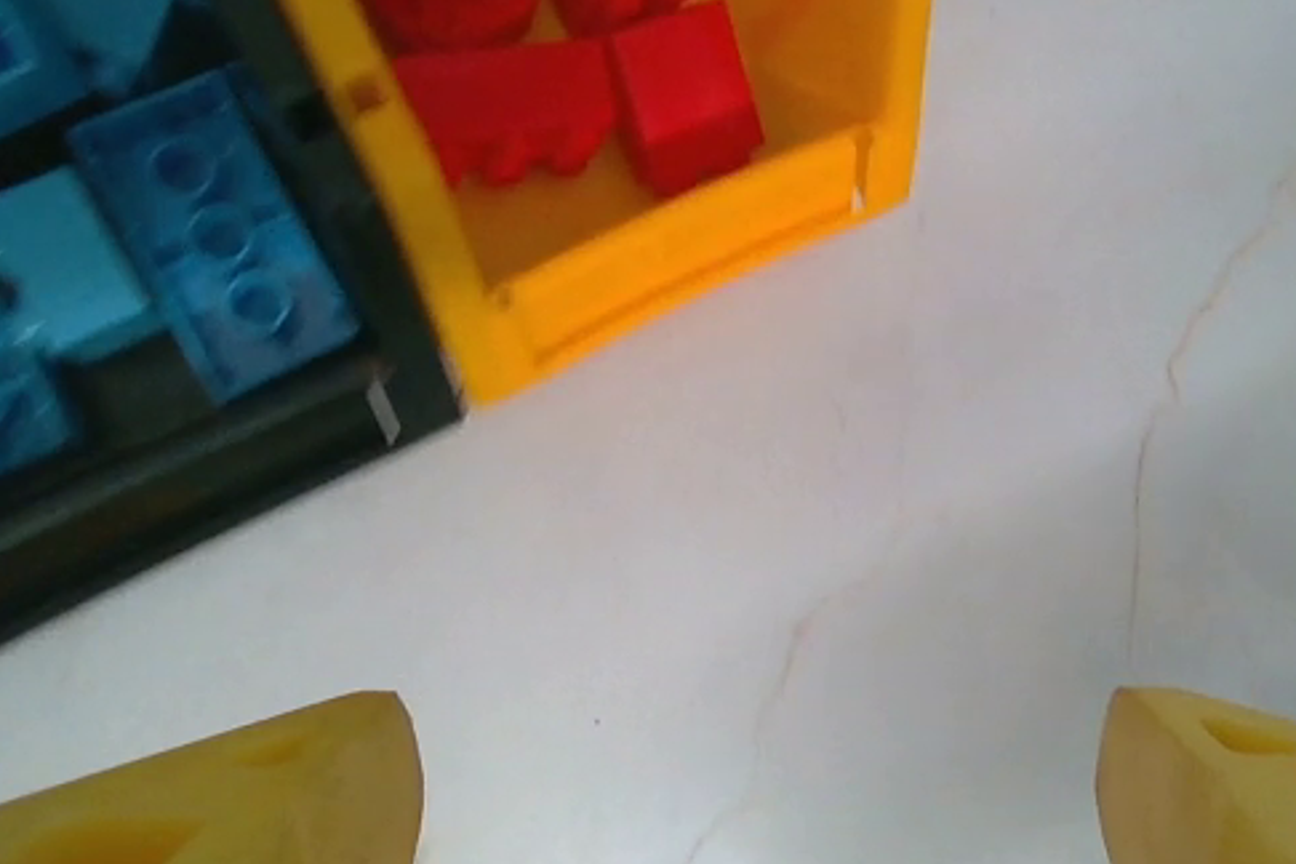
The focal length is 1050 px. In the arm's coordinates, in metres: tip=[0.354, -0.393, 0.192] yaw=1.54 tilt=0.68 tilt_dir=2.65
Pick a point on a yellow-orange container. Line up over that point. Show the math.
Yellow-orange container: at (686, 252)
Spot straight below the gripper: (523, 604)
Offset right in the image ≈ 0.031 m
Offset up in the image ≈ 0.079 m
Image right, in the arm's axes = (cos(yaw), sin(yaw)) = (cos(1.54), sin(1.54)) = (0.031, 1.000)
Image up, in the arm's axes = (-sin(yaw), cos(yaw)) = (-1.000, 0.031)
Move = offset right × image right + offset up × image up = 0.031 × (0.031, 1.000) + 0.079 × (-1.000, 0.031) = (-0.078, 0.033) m
New position = tip + move = (0.354, -0.393) + (-0.078, 0.033) = (0.276, -0.360) m
Distance to move = √((-0.078)² + 0.033²) = 0.085 m
Lined up before moving (within 0.02 m)? 0.085 ≥ 0.02, so no
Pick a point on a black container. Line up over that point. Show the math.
Black container: at (156, 492)
Spot straight below the gripper: (523, 604)
Offset right in the image ≈ -0.074 m
Offset up in the image ≈ 0.026 m
Image right, in the arm's axes = (cos(yaw), sin(yaw)) = (cos(1.54), sin(1.54)) = (0.031, 1.000)
Image up, in the arm's axes = (-sin(yaw), cos(yaw)) = (-1.000, 0.031)
Move = offset right × image right + offset up × image up = -0.074 × (0.031, 1.000) + 0.026 × (-1.000, 0.031) = (-0.028, -0.073) m
New position = tip + move = (0.354, -0.393) + (-0.028, -0.073) = (0.326, -0.466) m
Distance to move = √((-0.028)² + (-0.073)²) = 0.078 m
Lined up before moving (within 0.02 m)? 0.078 ≥ 0.02, so no
